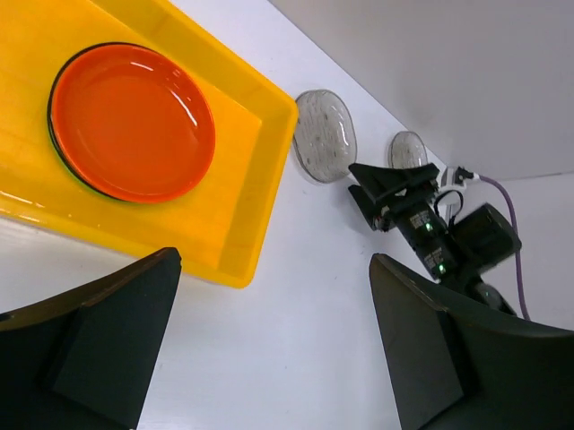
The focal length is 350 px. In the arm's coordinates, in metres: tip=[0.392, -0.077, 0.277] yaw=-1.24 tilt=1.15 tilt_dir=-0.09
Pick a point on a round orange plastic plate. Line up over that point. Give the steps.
Round orange plastic plate: at (132, 129)
Going straight down, the gripper lands at: (99, 254)
Error right in the image ~ 0.017 m
Error up in the image ~ 0.125 m
Image right, in the arm's axes = (cos(yaw), sin(yaw)) = (cos(-1.24), sin(-1.24)) = (0.325, -0.946)
Image up, in the arm's axes = (-sin(yaw), cos(yaw)) = (0.946, 0.325)
Move = error right * image right + error up * image up = 0.017 * (0.325, -0.946) + 0.125 * (0.946, 0.325) = (0.124, 0.025) m
Goal = tip + move = (0.392, -0.077) + (0.124, 0.025) = (0.516, -0.052) m
Length of the move = sqrt(0.124**2 + 0.025**2) = 0.126 m
Lined up already (within 0.02 m)? 0.126 >= 0.02, so no
